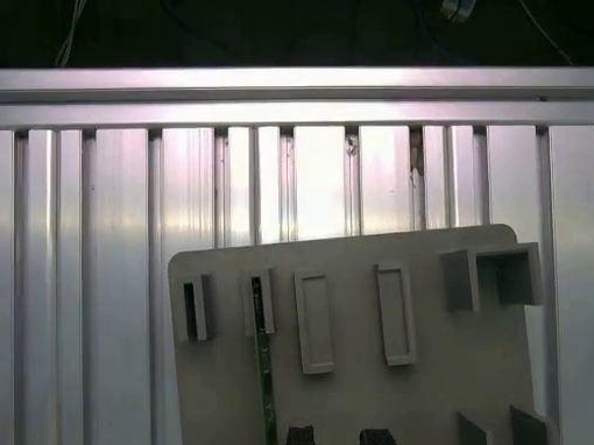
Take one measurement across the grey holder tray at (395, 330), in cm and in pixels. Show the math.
True size ~ 20.4 cm
Opposite edges: (180, 403), (528, 372)
Size in pixels = sqrt((528 - 180)**2 + (403 - 372)**2) = 349 px
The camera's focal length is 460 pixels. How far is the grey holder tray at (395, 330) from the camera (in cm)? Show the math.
Distance = focal length * true size / size in pixels = 460 * 20.4 / 349 = 26.9 cm
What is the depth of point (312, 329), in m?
0.260
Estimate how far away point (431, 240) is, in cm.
27.3
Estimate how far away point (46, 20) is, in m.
1.086
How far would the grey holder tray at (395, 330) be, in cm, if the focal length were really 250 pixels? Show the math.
Distance = focal length * true size / size in pixels = 250 * 20.4 / 349 = 14.6 cm
